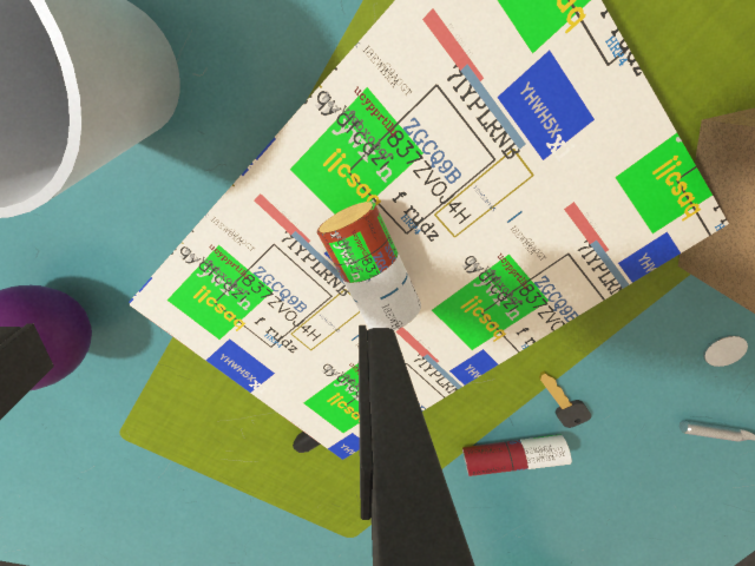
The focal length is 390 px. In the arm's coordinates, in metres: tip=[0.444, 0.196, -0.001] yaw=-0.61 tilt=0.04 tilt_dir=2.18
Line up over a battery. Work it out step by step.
Battery: at (371, 265)
Going straight down, the gripper lands at: (277, 223)
Error right in the picture ~ 0.042 m
Error up in the picture ~ -0.007 m
Picture right, in the arm's axes = (cos(yaw), sin(yaw)) = (cos(-0.61), sin(-0.61)) = (0.820, -0.573)
Picture up, in the arm's axes = (-sin(yaw), cos(yaw)) = (0.573, 0.820)
Move = error right * picture right + error up * picture up = 0.042 * (0.820, -0.573) + (-0.007) * (0.573, 0.820) = (0.030, -0.030) m
New position = tip + move = (0.444, 0.196) + (0.030, -0.030) = (0.474, 0.166) m
Distance to move = sqrt(0.030**2 + (-0.030)**2) = 0.042 m
Already lined up (within 0.02 m)? 0.042 >= 0.02, so no
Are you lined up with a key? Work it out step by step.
Key: at (566, 408)
Going straight down, the gripper lands at: (277, 223)
Error right in the picture ~ 0.169 m
Error up in the picture ~ -0.128 m
Picture right, in the arm's axes = (cos(yaw), sin(yaw)) = (cos(-0.61), sin(-0.61)) = (0.820, -0.573)
Picture up, in the arm's axes = (-sin(yaw), cos(yaw)) = (0.573, 0.820)
Move = error right * picture right + error up * picture up = 0.169 * (0.820, -0.573) + (-0.128) * (0.573, 0.820) = (0.065, -0.202) m
New position = tip + move = (0.444, 0.196) + (0.065, -0.202) = (0.509, -0.006) m
Distance to move = sqrt(0.065**2 + (-0.202)**2) = 0.212 m
Lined up (within 0.02 m)? 0.212 >= 0.02, so no
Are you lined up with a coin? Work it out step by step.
Coin: at (724, 350)
Going straight down, the gripper lands at: (277, 223)
Error right in the picture ~ 0.246 m
Error up in the picture ~ -0.082 m
Picture right, in the arm's axes = (cos(yaw), sin(yaw)) = (cos(-0.61), sin(-0.61)) = (0.820, -0.573)
Picture up, in the arm's axes = (-sin(yaw), cos(yaw)) = (0.573, 0.820)
Move = error right * picture right + error up * picture up = 0.246 * (0.820, -0.573) + (-0.082) * (0.573, 0.820) = (0.155, -0.208) m
New position = tip + move = (0.444, 0.196) + (0.155, -0.208) = (0.599, -0.012) m
Distance to move = sqrt(0.155**2 + (-0.208)**2) = 0.259 m
Lined up (within 0.02 m)? 0.259 >= 0.02, so no
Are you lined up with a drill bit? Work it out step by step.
Drill bit: at (739, 434)
Going straight down, the gripper lands at: (277, 223)
Error right in the picture ~ 0.278 m
Error up in the picture ~ -0.143 m
Picture right, in the arm's axes = (cos(yaw), sin(yaw)) = (cos(-0.61), sin(-0.61)) = (0.820, -0.573)
Picture up, in the arm's axes = (-sin(yaw), cos(yaw)) = (0.573, 0.820)
Move = error right * picture right + error up * picture up = 0.278 * (0.820, -0.573) + (-0.143) * (0.573, 0.820) = (0.146, -0.277) m
New position = tip + move = (0.444, 0.196) + (0.146, -0.277) = (0.590, -0.081) m
Distance to move = sqrt(0.146**2 + (-0.277)**2) = 0.313 m
Lined up (within 0.02 m)? 0.313 >= 0.02, so no
